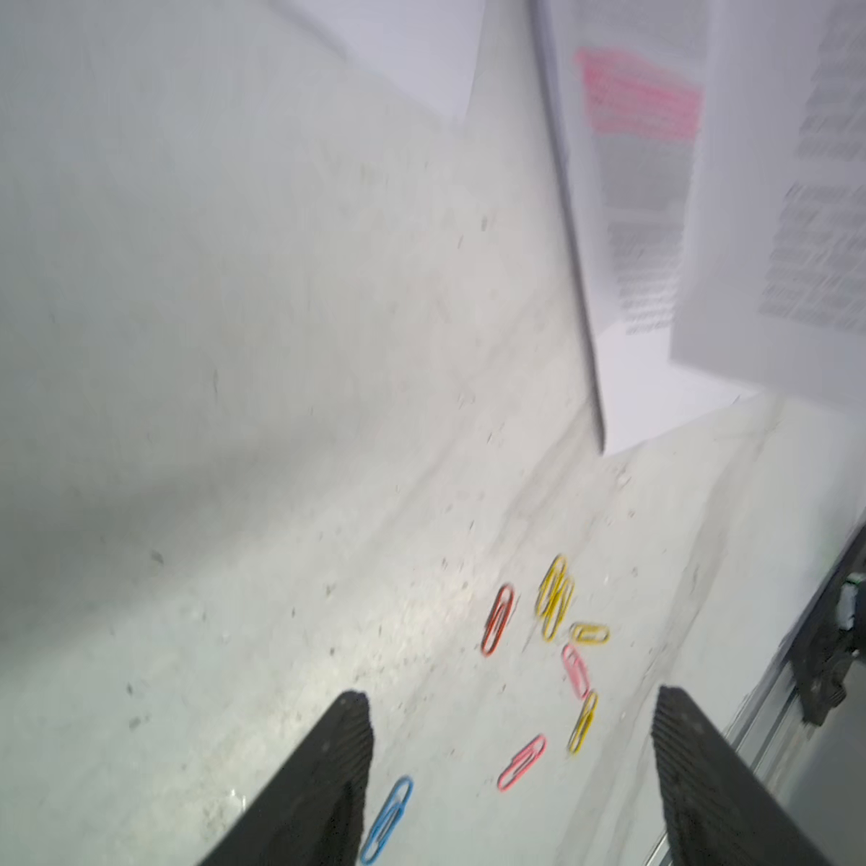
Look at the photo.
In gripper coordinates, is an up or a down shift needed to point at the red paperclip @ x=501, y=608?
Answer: down
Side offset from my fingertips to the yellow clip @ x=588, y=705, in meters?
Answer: right by 0.043 metres
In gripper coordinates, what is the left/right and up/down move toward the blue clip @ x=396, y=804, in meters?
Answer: left by 0.037 metres and down by 0.100 metres
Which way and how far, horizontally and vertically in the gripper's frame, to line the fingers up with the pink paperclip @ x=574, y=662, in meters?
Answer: right by 0.035 metres and down by 0.104 metres
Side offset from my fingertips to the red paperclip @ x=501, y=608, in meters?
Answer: right by 0.001 metres
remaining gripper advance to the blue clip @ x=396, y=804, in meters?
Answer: 0.037 metres
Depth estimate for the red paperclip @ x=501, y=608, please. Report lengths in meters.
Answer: 0.203 metres
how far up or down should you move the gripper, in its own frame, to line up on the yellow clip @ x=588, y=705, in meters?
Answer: down by 0.127 metres
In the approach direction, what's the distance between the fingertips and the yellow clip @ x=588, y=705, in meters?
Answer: 0.092 metres
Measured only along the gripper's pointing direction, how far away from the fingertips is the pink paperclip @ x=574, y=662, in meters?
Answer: 0.096 metres
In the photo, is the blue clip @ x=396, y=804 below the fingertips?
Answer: yes
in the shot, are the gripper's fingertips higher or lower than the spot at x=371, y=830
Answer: higher
